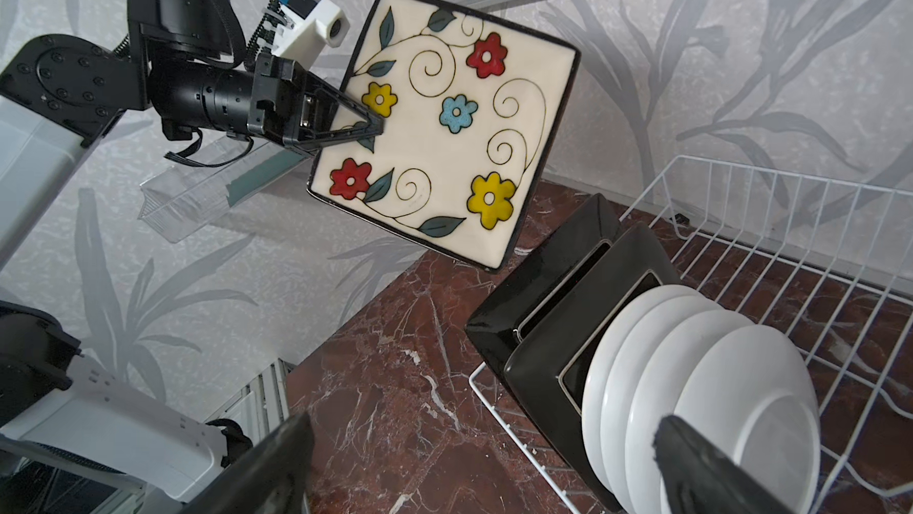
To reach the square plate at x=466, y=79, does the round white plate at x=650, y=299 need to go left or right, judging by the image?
left

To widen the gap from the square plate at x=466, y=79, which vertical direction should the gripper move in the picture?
down

